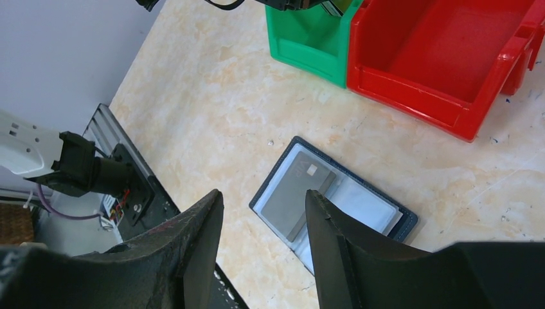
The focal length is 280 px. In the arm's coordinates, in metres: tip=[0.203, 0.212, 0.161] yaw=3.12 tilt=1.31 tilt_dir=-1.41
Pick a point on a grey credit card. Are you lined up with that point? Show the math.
Grey credit card: at (307, 175)
Spot straight below the gripper: (356, 227)
Error right in the picture ≈ -0.042 m
Error up in the picture ≈ 0.056 m
Picture right, in the arm's axes = (cos(yaw), sin(yaw)) = (cos(3.12), sin(3.12)) = (-1.000, 0.022)
Picture up, in the arm's axes = (-sin(yaw), cos(yaw)) = (-0.022, -1.000)
Move = error right · picture right + error up · picture up = -0.042 · (-1.000, 0.022) + 0.056 · (-0.022, -1.000) = (0.041, -0.057) m
Target = tip + move = (0.203, 0.212) + (0.041, -0.057) = (0.244, 0.155) m
Length of the move = √(0.041² + (-0.057)²) = 0.070 m
Lined up (within 0.02 m)? 0.070 ≥ 0.02, so no
